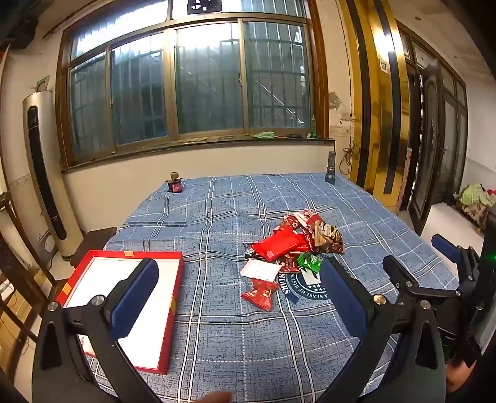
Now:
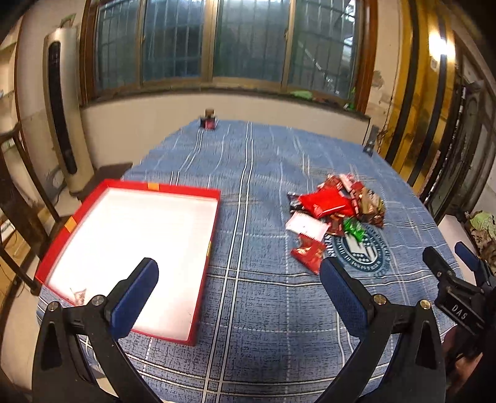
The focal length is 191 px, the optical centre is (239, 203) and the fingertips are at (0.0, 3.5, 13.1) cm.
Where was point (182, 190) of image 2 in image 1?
[151, 255]
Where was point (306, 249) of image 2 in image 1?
[254, 291]
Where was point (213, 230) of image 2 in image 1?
[177, 286]
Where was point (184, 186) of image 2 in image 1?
[153, 252]
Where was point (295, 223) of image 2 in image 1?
[249, 270]
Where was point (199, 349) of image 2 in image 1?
[171, 377]
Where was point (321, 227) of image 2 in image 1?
[274, 268]
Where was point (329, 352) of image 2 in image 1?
[285, 376]
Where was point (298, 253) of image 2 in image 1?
[248, 296]
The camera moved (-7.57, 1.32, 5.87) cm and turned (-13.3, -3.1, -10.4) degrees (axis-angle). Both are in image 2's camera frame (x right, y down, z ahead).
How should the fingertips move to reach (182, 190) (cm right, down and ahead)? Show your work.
Same point in image 1: (151, 255)
Lens distortion: too large to triangulate
Depth ≈ 35.2 cm
Right of the camera ≈ -10.8 cm
Down from the camera ≈ -2.4 cm
From the fingertips = (right, down, depth) - fingertips = (-10.8, -2.4, 35.2) - (0.0, 3.5, 13.1) = (-10.8, -5.9, 22.1) cm
If I closed now, would that point be between the fingertips? no
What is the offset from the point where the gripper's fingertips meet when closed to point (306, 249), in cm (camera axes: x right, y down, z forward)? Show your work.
Same point in image 1: (254, 291)
Lens distortion: too large to triangulate
Depth ≈ 27.3 cm
Right of the camera ≈ 10.3 cm
Down from the camera ≈ 7.0 cm
From the fingertips = (right, down, depth) - fingertips = (10.3, 7.0, 27.3) - (0.0, 3.5, 13.1) = (10.3, 3.5, 14.2) cm
If I closed now, would that point be between the fingertips? no
